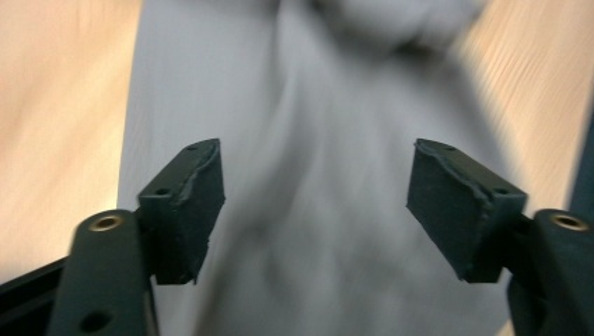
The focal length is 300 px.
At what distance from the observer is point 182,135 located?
0.554 ft

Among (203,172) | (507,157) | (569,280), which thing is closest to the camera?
(569,280)

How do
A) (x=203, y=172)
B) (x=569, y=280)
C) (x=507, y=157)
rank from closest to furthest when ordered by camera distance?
(x=569, y=280)
(x=203, y=172)
(x=507, y=157)

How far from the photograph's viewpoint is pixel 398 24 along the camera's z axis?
20.1 cm

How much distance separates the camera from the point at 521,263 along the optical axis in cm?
6.9

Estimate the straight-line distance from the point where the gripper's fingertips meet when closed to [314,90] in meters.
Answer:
0.087

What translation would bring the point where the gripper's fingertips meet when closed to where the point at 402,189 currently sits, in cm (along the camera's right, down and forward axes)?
(4.7, 0.5, 5.1)

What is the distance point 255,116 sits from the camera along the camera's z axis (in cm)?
17.4

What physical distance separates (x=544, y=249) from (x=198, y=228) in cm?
8.0

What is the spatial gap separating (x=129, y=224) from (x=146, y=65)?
15.1cm

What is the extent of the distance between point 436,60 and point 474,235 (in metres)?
0.152

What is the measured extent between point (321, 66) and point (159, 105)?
10.0 centimetres

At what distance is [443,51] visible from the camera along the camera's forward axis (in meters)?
0.195

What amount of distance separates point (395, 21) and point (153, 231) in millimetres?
199

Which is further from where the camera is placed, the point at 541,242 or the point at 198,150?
the point at 198,150

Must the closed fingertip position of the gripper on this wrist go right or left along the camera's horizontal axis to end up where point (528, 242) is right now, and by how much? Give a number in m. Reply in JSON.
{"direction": "right", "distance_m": 0.041}

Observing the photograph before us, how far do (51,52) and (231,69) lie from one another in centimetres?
11.8

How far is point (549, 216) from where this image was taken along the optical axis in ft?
0.228

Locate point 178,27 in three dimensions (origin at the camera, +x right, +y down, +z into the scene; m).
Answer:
(-0.078, -0.094, 0.202)

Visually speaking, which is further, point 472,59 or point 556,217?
point 472,59

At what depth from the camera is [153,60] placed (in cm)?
18.9

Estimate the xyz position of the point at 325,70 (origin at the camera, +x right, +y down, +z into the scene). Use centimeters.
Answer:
(1.9, -6.0, 18.8)

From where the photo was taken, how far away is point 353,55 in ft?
0.639

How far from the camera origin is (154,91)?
17.9cm

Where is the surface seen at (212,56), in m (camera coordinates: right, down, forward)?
(-0.053, -0.070, 0.191)

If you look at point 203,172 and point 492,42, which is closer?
point 203,172

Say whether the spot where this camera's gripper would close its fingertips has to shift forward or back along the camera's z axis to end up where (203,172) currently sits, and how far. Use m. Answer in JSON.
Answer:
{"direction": "back", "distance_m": 0.026}
